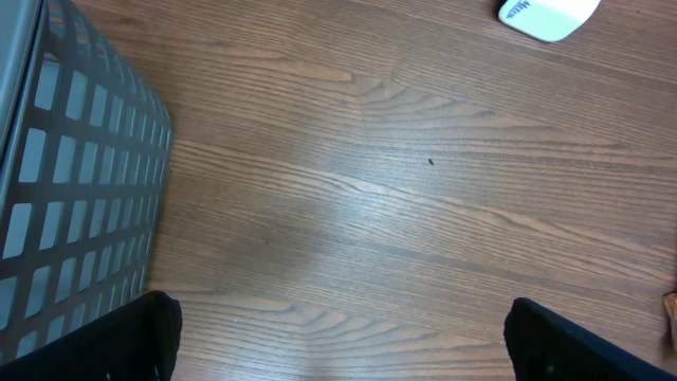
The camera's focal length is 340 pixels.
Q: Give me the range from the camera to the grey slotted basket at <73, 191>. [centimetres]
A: From the viewpoint of this photo, the grey slotted basket at <73, 191> is 20.4cm away.
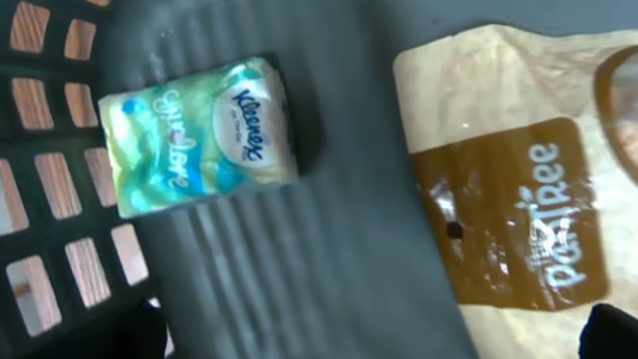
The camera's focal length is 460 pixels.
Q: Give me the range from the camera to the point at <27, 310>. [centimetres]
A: From the viewpoint of this photo, the point at <27, 310> is 16.4cm away.
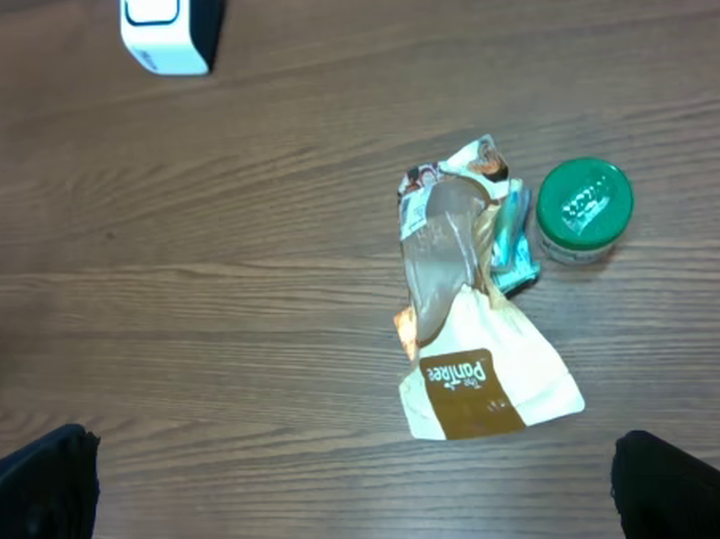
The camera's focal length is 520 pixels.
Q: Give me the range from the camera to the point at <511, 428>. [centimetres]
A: From the viewpoint of this photo, the point at <511, 428> is 36.9cm away.
